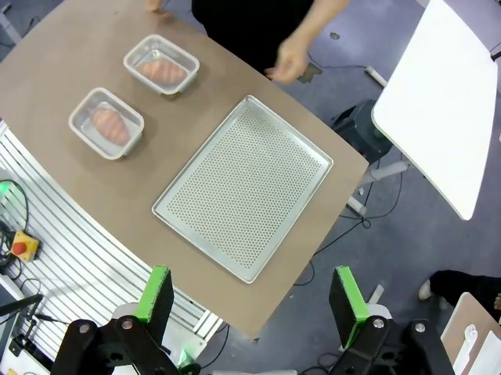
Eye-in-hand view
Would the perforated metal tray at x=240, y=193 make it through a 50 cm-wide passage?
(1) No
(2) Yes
2
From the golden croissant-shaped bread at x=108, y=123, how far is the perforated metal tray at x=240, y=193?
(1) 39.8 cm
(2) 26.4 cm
1
